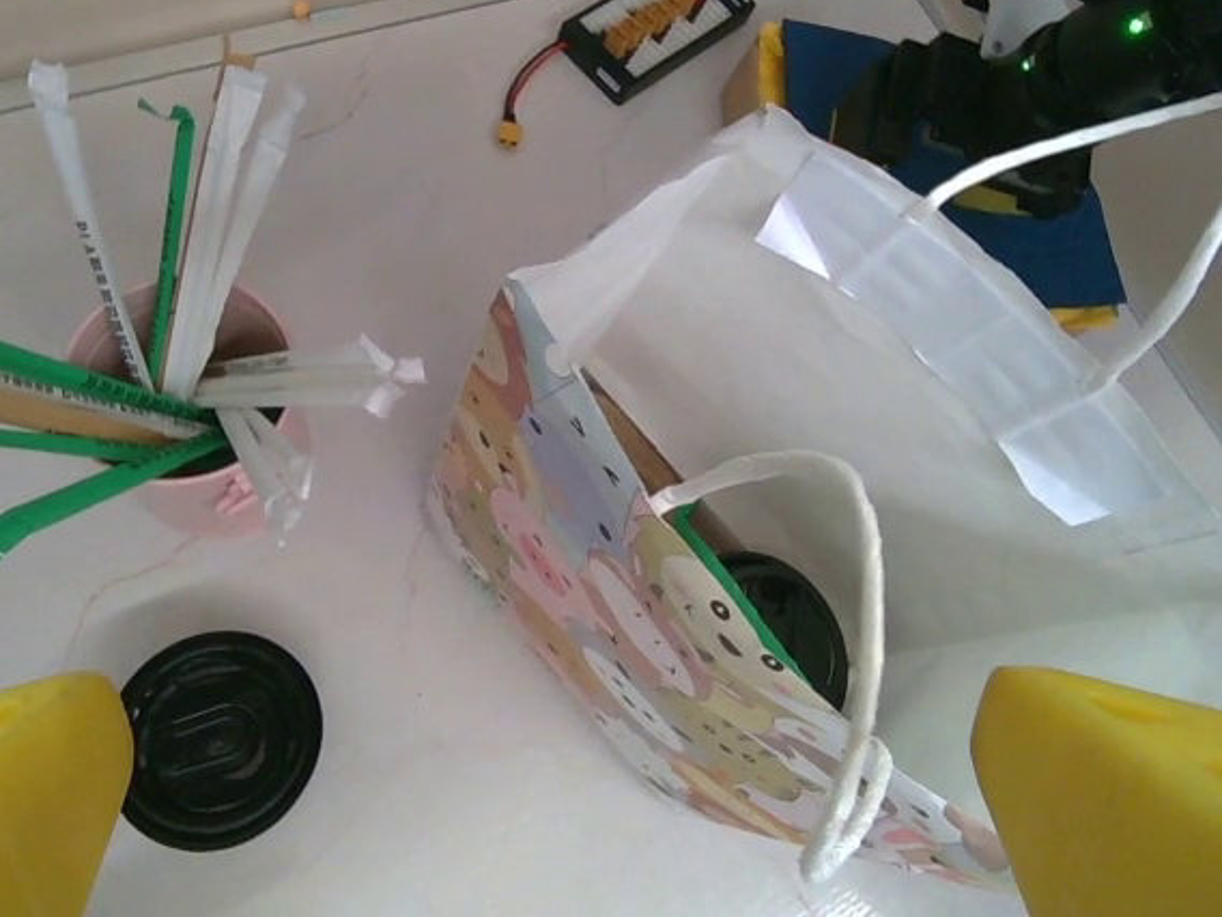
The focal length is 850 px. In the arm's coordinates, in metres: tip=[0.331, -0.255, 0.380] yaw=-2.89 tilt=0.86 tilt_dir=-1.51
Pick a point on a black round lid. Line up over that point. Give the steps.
Black round lid: at (216, 739)
Spot straight below the gripper: (396, 742)
Error right in the image ≈ -0.082 m
Error up in the image ≈ 0.002 m
Image right, in the arm's axes = (cos(yaw), sin(yaw)) = (cos(-2.89), sin(-2.89)) = (-0.969, -0.249)
Image up, in the arm's axes = (-sin(yaw), cos(yaw)) = (0.249, -0.969)
Move = error right * image right + error up * image up = -0.082 * (-0.969, -0.249) + 0.002 * (0.249, -0.969) = (0.080, 0.018) m
New position = tip + move = (0.331, -0.255) + (0.080, 0.018) = (0.411, -0.237) m
Length of the move = sqrt(0.080^2 + 0.018^2) = 0.082 m
Lined up before moving (within 0.02 m)? 0.082 >= 0.02, so no
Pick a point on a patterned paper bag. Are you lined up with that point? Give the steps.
Patterned paper bag: at (577, 509)
Spot straight below the gripper: (396, 742)
Error right in the image ≈ 0.038 m
Error up in the image ≈ 0.061 m
Image right, in the arm's axes = (cos(yaw), sin(yaw)) = (cos(-2.89), sin(-2.89)) = (-0.969, -0.249)
Image up, in the arm's axes = (-sin(yaw), cos(yaw)) = (0.249, -0.969)
Move = error right * image right + error up * image up = 0.038 * (-0.969, -0.249) + 0.061 * (0.249, -0.969) = (-0.022, -0.069) m
New position = tip + move = (0.331, -0.255) + (-0.022, -0.069) = (0.309, -0.324) m
Length of the move = sqrt((-0.022)^2 + (-0.069)^2) = 0.072 m
Lined up (within 0.02 m)? 0.072 >= 0.02, so no
